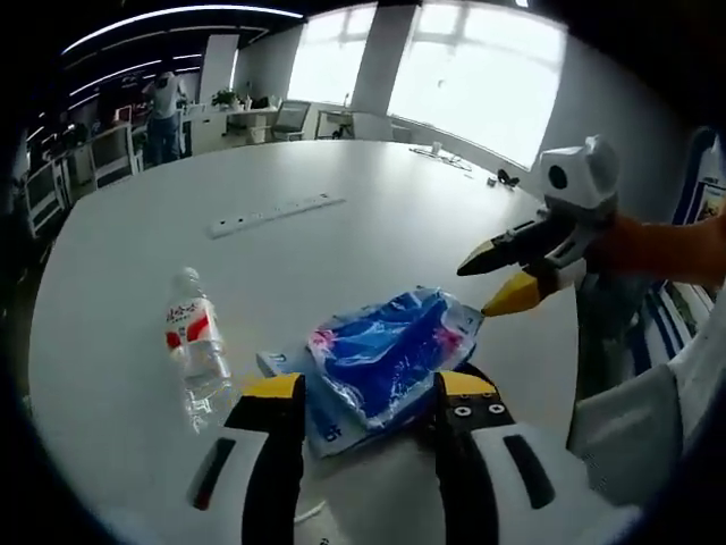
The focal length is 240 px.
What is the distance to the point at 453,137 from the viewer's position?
2.065 m

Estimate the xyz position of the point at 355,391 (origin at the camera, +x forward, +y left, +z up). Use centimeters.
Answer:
(15.3, 1.0, -8.5)

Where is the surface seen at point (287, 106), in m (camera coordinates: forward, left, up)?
(2.102, 0.925, 1.848)

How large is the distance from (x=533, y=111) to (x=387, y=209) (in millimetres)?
2170

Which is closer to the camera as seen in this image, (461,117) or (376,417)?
(376,417)

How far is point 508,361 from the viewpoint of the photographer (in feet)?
0.842

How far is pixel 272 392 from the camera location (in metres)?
0.087

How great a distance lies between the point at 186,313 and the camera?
0.504 ft

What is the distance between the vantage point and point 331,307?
0.269 metres

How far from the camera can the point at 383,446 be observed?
0.528ft

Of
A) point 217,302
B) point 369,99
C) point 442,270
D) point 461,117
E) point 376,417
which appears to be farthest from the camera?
point 369,99

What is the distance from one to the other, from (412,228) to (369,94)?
112.32 inches

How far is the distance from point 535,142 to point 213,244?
95.72 inches

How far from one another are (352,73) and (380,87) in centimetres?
64.4

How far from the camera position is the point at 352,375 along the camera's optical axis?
15.9 centimetres

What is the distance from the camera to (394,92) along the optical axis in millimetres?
2224

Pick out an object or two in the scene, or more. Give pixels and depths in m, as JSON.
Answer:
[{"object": "blue tissue pack", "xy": [390, 358], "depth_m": 0.178}, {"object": "white desk", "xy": [340, 260], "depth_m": 0.339}]

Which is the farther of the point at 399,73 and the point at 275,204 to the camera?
the point at 399,73
